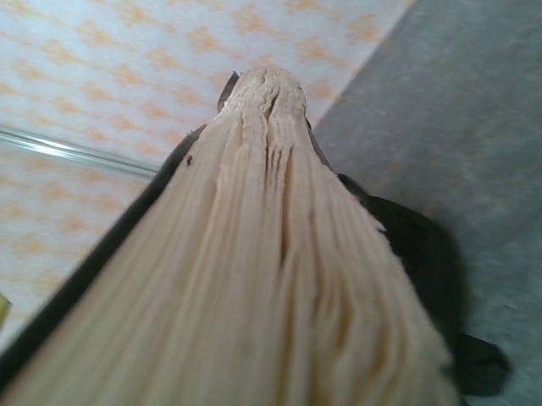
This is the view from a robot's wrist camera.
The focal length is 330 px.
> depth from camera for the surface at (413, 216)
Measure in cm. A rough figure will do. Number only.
38
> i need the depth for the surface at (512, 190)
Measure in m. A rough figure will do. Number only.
0.30
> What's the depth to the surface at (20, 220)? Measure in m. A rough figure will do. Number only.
0.74
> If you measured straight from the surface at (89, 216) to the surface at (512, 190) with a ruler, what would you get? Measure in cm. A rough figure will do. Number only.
84
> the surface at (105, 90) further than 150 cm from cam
no
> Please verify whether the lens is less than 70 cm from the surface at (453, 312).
yes
